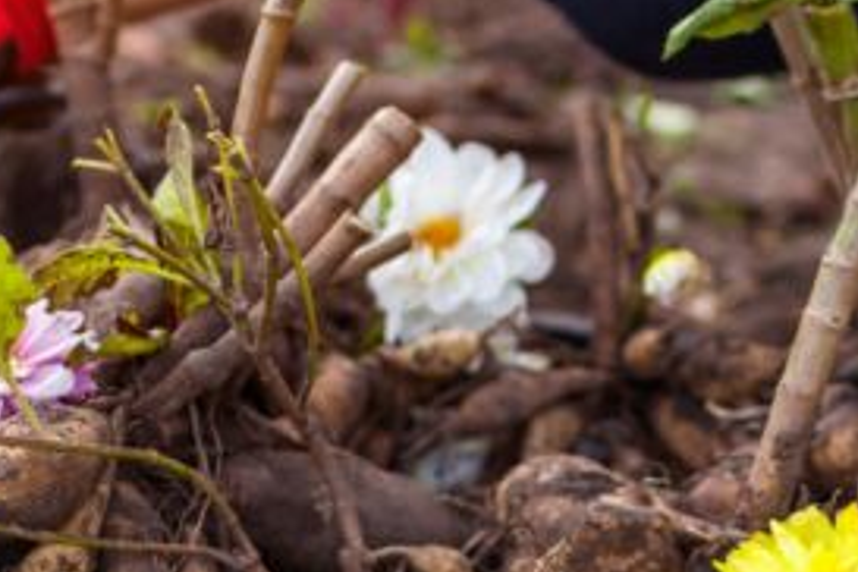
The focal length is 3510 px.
greater camera distance (the cut dahlia stem @ (x=825, y=328), the white dahlia flower @ (x=457, y=240)): the white dahlia flower
viewer distance to the spot at (x=422, y=359): 173 cm
distance camera to the spot at (x=130, y=416): 155 cm
distance camera to the spot at (x=205, y=438): 159 cm
the spot at (x=542, y=529) z-depth: 159 cm
distance between the white dahlia flower @ (x=457, y=240) and the cut dahlia stem @ (x=825, y=328): 30 cm
the spot at (x=205, y=438) ↔ the spot at (x=422, y=359) distance: 17 cm
est. distance the spot at (x=542, y=529) to the spot at (x=130, y=416): 19 cm
